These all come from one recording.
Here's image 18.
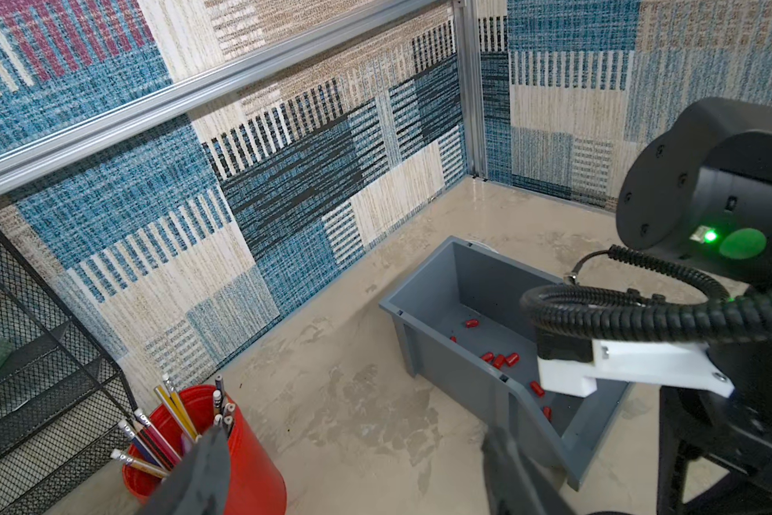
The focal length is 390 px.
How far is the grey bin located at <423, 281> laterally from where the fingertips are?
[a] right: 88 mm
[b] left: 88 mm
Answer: a
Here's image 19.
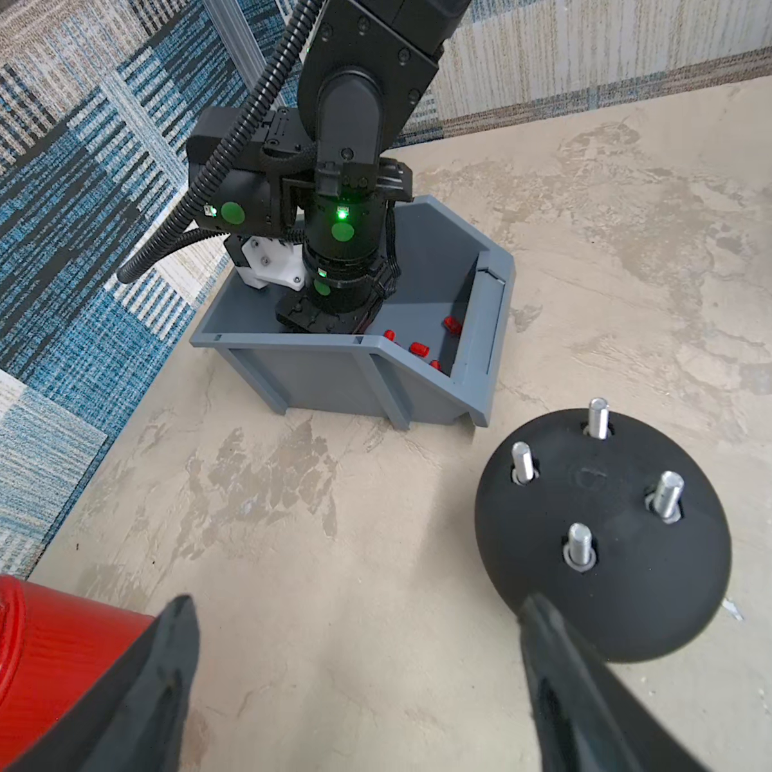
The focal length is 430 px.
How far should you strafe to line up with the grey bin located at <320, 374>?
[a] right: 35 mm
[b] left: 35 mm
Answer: b
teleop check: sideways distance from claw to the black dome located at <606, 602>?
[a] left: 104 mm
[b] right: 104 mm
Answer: b
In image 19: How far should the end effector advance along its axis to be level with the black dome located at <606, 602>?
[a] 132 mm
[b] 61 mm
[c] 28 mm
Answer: b
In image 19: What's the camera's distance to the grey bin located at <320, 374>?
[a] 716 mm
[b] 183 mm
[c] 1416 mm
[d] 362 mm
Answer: d
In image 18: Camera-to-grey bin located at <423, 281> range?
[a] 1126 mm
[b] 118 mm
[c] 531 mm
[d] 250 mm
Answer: c
